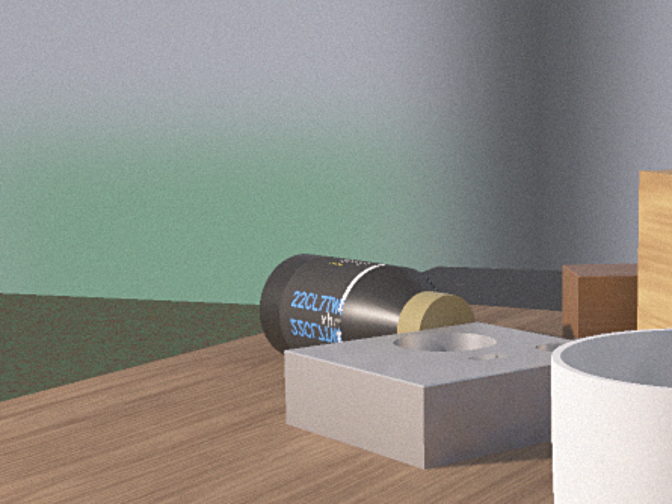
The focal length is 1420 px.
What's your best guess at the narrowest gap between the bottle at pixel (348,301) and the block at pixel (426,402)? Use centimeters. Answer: 0.3
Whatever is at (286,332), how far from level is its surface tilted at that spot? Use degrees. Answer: 72
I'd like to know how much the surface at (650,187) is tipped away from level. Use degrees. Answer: 90
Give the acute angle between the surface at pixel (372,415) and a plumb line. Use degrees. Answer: 0
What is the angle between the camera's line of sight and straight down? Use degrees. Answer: 83
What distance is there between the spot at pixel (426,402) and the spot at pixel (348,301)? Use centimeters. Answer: 13.2
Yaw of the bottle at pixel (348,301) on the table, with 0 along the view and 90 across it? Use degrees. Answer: 37
